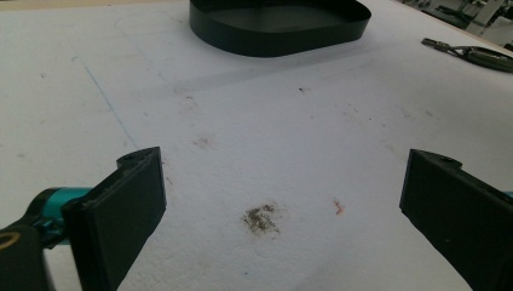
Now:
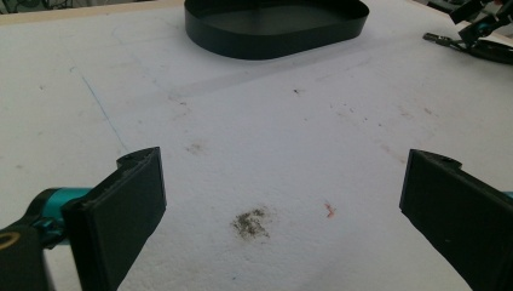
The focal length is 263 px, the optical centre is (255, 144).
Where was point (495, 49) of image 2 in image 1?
[489, 56]
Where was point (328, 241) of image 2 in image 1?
[338, 238]
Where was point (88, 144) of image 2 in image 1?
[93, 135]
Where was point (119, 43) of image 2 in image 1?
[122, 34]
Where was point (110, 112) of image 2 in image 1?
[115, 103]
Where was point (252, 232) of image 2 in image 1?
[262, 227]
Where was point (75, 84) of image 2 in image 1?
[78, 74]
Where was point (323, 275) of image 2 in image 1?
[334, 272]
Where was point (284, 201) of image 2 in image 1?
[294, 198]
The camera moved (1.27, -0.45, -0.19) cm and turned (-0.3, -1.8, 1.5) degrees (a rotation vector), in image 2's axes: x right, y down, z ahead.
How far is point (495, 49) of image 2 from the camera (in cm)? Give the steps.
Match in image 1: (489, 56)
Lens distortion: small
With the camera's turn undone = (489, 56) rotated by (0.3, 1.8, -1.5) degrees = (502, 45)
Disparity in x = 502 - 495 = 7 px, too small to triangulate
Depth by eye ≈ 40.8 cm
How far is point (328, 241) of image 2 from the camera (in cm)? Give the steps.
Match in image 1: (338, 238)
Lens distortion: small
With the camera's turn undone = (338, 238) rotated by (0.3, 1.8, -1.5) degrees = (349, 235)
Disparity in x = 349 - 328 = 21 px
Pixels from centre = 349 - 255 = 94 px
Depth = (focal length · move right - pixels from centre · move ahead) / disparity = (263 · 1.27 - 94 · (-0.19)) / 21 = (334.01 - (-17.86)) / 21 = 351.87 / 21 = 16.8 cm
